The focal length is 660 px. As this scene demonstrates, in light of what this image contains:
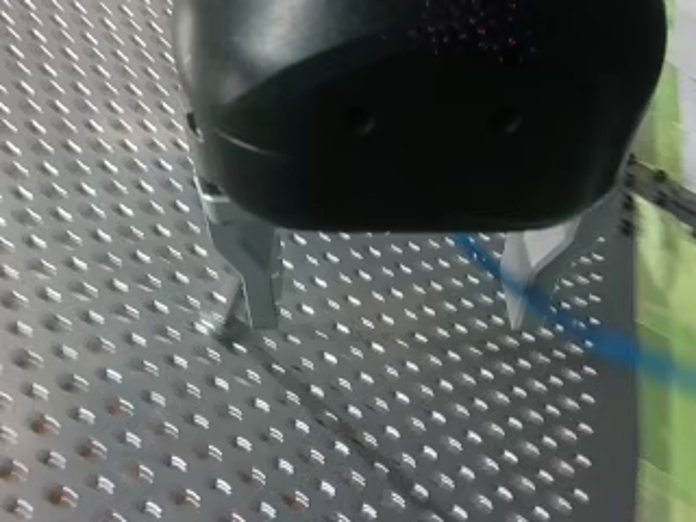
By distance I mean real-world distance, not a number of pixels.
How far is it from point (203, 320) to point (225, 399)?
4.0 cm

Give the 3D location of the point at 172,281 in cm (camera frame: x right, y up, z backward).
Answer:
(-8.4, -1.0, -31.6)

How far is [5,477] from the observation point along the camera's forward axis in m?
0.24

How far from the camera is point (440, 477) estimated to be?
0.30m

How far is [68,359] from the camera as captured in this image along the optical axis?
0.894 ft

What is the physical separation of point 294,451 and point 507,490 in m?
0.11

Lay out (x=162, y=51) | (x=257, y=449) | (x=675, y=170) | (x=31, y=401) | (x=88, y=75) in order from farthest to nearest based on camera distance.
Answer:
(x=675, y=170) → (x=162, y=51) → (x=88, y=75) → (x=257, y=449) → (x=31, y=401)

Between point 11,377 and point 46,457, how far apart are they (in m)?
0.04

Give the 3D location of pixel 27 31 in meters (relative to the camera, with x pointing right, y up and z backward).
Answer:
(-0.180, 0.129, -0.376)

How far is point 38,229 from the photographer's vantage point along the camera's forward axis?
30.3cm

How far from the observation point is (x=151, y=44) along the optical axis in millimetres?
409

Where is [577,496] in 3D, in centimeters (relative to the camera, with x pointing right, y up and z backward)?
(11.3, -11.7, -32.5)

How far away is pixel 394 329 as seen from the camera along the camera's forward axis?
345 mm

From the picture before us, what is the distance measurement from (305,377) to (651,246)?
11.74 inches

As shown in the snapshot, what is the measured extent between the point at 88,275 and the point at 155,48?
0.17 metres

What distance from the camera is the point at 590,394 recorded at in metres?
0.37

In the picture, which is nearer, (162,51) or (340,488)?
(340,488)

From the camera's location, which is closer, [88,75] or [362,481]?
[362,481]

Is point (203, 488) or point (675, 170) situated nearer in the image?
point (203, 488)

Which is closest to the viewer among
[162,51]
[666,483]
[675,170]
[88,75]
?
[666,483]

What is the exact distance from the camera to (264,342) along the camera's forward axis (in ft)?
1.02

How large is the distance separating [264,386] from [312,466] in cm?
4.2

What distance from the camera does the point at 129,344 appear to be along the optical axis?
286 millimetres
